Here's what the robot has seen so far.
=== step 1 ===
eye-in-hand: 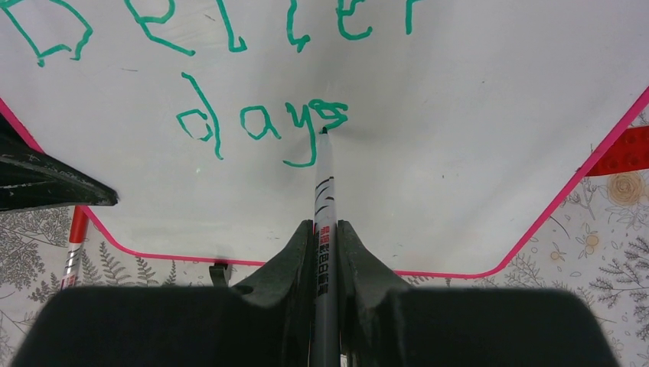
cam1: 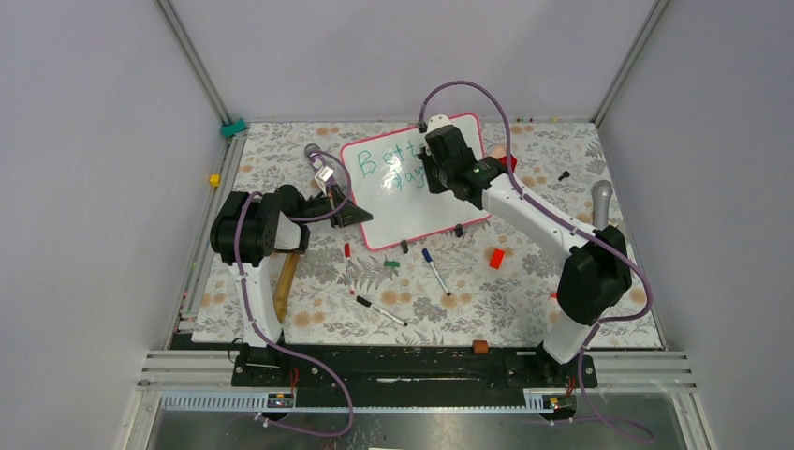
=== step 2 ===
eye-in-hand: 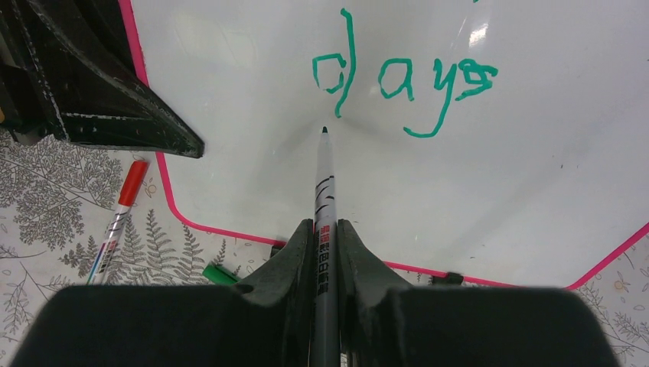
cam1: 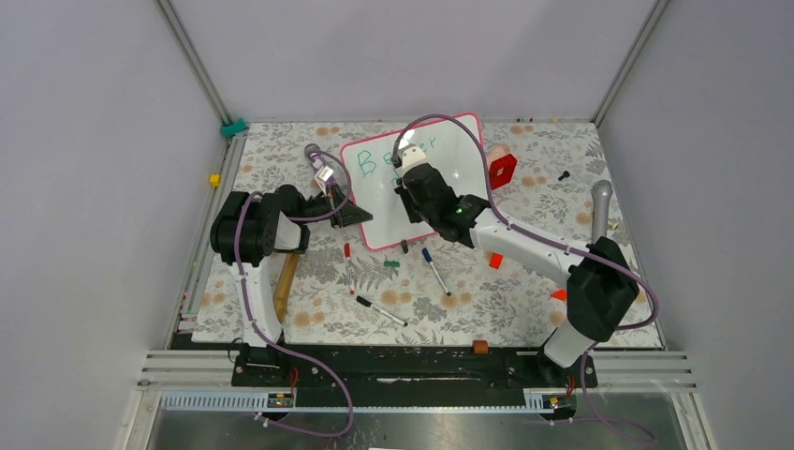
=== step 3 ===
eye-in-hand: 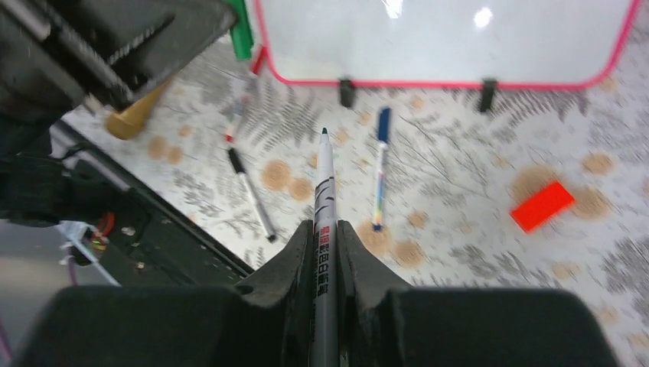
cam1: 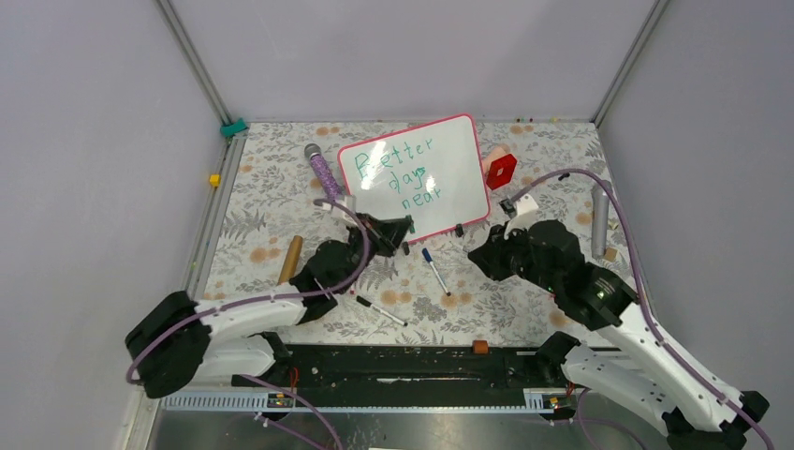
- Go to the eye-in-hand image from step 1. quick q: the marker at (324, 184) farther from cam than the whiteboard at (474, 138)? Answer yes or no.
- No.
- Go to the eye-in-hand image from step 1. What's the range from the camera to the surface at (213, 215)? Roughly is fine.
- 0.26 m.
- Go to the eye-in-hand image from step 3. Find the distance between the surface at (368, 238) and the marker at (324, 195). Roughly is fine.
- 0.23 m.
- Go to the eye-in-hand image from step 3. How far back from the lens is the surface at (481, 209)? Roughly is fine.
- 0.33 m.
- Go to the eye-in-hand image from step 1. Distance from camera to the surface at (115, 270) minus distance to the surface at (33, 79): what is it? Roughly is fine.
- 0.15 m.
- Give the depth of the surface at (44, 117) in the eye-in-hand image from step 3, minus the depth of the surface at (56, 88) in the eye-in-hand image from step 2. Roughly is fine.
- 0.04 m.
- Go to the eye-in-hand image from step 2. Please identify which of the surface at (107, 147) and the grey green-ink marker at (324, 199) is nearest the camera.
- The grey green-ink marker at (324, 199).
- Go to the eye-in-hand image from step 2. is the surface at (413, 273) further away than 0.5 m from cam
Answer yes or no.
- No.
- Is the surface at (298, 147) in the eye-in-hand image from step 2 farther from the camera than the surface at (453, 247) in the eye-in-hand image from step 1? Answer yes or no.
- No.
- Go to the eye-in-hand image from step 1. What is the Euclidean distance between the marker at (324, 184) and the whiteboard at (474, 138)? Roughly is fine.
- 0.10 m.
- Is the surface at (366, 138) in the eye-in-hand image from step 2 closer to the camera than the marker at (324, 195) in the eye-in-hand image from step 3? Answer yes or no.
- No.
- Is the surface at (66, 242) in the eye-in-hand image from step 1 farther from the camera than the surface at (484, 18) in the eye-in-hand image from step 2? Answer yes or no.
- Yes.
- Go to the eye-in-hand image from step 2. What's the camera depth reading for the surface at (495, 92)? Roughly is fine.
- 0.18 m.
